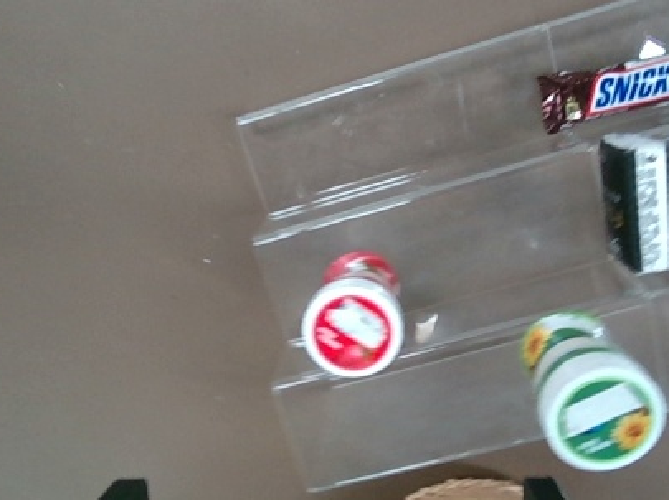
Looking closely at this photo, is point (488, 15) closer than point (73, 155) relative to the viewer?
Yes

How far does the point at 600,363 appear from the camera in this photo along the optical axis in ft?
0.944

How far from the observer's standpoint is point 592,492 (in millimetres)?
551

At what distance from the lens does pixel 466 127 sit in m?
0.485

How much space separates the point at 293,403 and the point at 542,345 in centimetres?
15.6

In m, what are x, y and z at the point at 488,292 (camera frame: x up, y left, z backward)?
(-0.035, -0.126, -0.512)

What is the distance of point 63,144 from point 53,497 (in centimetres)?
33.0

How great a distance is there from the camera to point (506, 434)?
15.07 inches

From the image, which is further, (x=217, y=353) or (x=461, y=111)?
(x=217, y=353)

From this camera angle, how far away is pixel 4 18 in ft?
1.647

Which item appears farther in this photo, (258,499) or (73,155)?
(258,499)

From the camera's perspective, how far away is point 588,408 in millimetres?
286

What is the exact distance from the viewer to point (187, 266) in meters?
0.536

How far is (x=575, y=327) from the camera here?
34.2 centimetres

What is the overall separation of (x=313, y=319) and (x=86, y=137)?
0.277 meters

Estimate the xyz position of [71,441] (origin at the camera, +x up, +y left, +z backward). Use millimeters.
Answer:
(-174, 237, -588)

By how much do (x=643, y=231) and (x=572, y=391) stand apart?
0.123 m

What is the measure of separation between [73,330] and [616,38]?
1.636ft

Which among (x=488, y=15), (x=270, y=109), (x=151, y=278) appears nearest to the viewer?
(x=488, y=15)

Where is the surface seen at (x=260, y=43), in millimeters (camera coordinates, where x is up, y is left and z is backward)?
(155, 55, -487)

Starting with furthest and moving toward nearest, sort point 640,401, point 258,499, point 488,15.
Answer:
1. point 258,499
2. point 488,15
3. point 640,401

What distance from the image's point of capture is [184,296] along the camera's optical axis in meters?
0.543

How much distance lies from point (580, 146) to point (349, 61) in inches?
7.33
